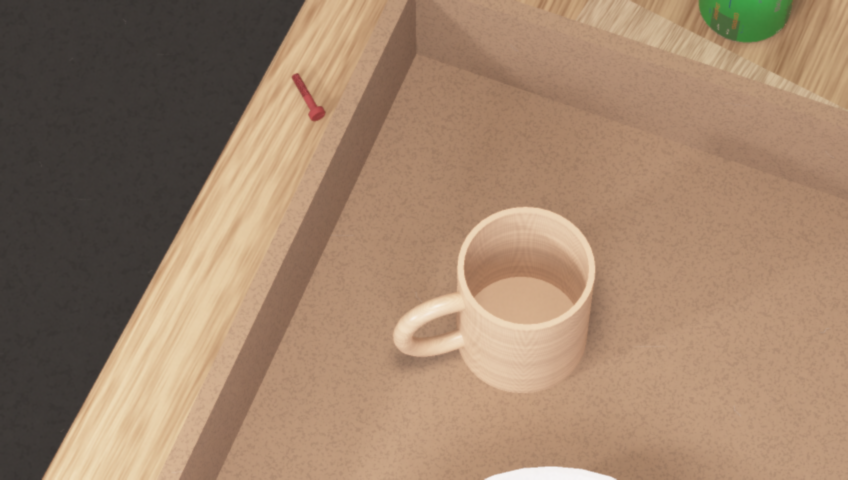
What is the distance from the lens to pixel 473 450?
1289 mm

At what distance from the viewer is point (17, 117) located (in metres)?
2.19

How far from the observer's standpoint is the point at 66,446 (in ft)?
4.25

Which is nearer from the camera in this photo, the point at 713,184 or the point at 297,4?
the point at 713,184

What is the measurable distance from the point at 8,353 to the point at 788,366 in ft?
3.10

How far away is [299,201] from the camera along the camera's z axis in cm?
127.5

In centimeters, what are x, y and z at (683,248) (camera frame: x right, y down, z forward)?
(14.1, 0.5, 134.3)

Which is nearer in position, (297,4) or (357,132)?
(357,132)

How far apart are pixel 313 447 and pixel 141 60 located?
3.229 feet

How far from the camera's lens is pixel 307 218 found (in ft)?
4.20

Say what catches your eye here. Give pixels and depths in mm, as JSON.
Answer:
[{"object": "mug", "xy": [517, 288], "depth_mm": 1328}]

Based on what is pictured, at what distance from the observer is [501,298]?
132.5 centimetres

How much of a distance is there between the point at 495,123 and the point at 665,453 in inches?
8.50

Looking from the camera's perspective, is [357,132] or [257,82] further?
[257,82]

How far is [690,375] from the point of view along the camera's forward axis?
4.292 ft

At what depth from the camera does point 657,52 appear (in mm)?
1316

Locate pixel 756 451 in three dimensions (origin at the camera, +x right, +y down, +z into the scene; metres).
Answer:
(0.173, 0.110, 1.288)

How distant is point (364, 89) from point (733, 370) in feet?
0.80
